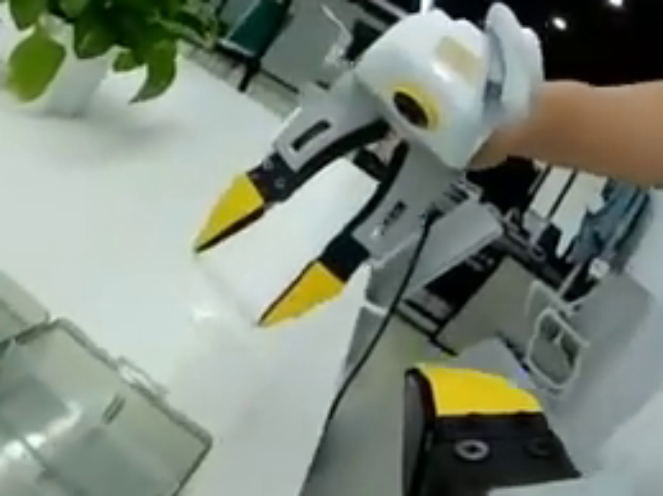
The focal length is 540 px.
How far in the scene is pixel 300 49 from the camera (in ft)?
17.198

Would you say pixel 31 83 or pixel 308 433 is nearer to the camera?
pixel 308 433

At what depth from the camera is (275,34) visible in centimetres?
200.2

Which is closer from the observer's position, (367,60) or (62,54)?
(367,60)

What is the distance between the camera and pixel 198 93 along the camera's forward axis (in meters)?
1.381

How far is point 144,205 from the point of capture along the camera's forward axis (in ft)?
1.924

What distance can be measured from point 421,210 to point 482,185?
346.9 centimetres

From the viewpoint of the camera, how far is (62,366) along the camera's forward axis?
278 millimetres

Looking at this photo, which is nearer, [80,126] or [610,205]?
[80,126]

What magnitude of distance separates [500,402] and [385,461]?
0.298 meters

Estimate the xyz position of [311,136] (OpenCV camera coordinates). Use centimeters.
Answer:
(-1.1, -6.1, 29.4)

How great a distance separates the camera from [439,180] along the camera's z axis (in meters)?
0.295

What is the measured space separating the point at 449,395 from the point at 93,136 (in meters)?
0.675

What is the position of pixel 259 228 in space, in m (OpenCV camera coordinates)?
(-0.101, -0.028, 0.761)

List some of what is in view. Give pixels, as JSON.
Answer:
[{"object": "bare forearm", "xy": [651, 113]}]

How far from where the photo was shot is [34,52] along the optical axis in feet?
1.767

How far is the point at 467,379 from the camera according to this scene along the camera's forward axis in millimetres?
114

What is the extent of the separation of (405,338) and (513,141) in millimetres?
2661
